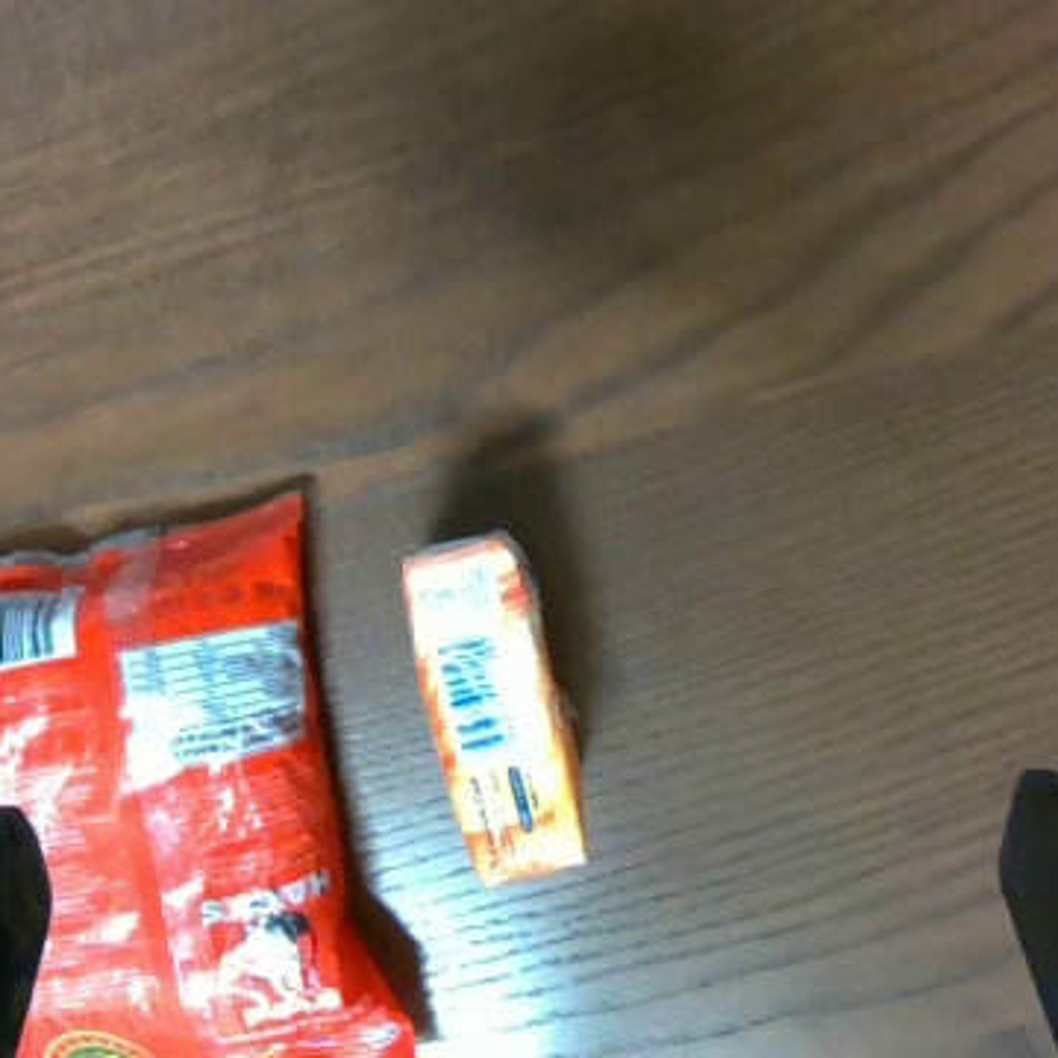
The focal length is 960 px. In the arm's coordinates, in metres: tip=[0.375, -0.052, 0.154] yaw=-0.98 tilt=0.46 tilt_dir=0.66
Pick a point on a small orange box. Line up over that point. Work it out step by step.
Small orange box: pixel (486, 677)
Going straight down, the gripper lands at: (520, 701)
Gap right in the picture: about -0.007 m
Gap up in the picture: about 0.005 m
Picture right, in the arm's axes = (cos(yaw), sin(yaw)) = (cos(-0.98), sin(-0.98)) = (0.557, -0.830)
Picture up, in the arm's axes = (-sin(yaw), cos(yaw)) = (0.830, 0.557)
Move = gap right * picture right + gap up * picture up = -0.007 * (0.557, -0.830) + 0.005 * (0.830, 0.557) = (0.000, 0.009) m
Goal = tip + move = (0.375, -0.052) + (0.000, 0.009) = (0.375, -0.043) m
Distance to move = sqrt(0.000^2 + 0.009^2) = 0.009 m
Lined up to begin with (within 0.02 m)? 0.009 < 0.02, so yes
